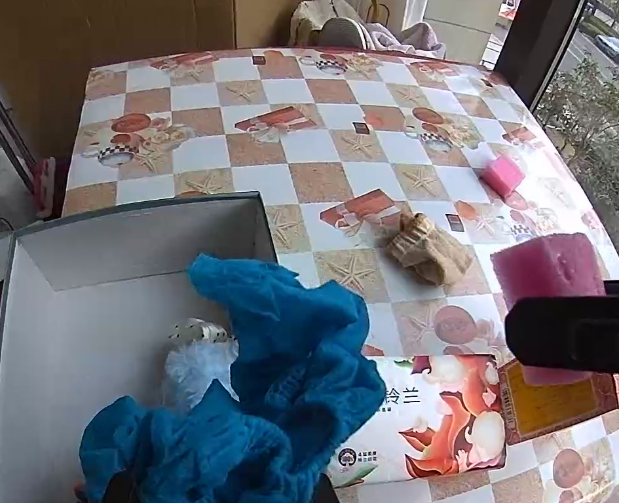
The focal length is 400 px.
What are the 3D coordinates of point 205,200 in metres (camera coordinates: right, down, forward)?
(-0.077, -0.041, 0.300)

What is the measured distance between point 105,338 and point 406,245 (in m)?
0.299

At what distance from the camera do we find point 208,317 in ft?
1.125

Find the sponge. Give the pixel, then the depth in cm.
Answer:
(548, 277), 10.0 cm

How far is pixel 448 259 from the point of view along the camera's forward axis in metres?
0.389

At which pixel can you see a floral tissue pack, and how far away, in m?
[431, 422], 0.260 m

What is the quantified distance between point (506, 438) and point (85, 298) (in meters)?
0.428

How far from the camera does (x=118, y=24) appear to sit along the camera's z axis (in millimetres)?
662

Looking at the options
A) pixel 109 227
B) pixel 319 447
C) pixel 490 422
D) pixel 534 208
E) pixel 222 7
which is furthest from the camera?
pixel 222 7

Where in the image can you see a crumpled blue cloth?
[255,409]

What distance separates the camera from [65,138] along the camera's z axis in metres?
0.924

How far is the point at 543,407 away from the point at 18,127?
4.115ft

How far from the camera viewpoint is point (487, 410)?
0.272 meters

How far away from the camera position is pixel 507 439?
327 mm

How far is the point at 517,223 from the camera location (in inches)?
19.28

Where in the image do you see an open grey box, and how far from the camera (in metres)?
[17, 350], 0.229 metres

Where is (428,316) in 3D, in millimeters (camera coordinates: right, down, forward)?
(120, 58, 385)

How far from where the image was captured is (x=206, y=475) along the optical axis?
0.234 feet

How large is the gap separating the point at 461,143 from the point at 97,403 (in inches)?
22.37

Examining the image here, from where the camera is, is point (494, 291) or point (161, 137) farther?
point (161, 137)

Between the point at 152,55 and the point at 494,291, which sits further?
the point at 152,55
